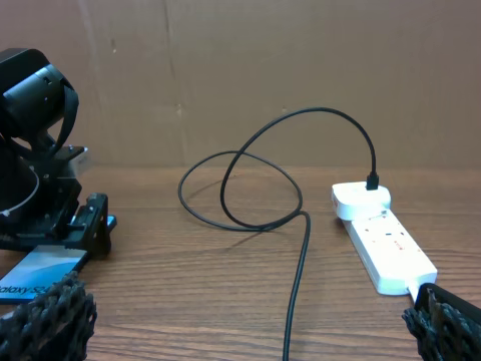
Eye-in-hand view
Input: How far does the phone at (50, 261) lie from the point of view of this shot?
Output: 14.9 inches.
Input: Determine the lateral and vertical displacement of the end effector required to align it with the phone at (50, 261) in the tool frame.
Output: 9.6 inches left, 6.8 inches down.
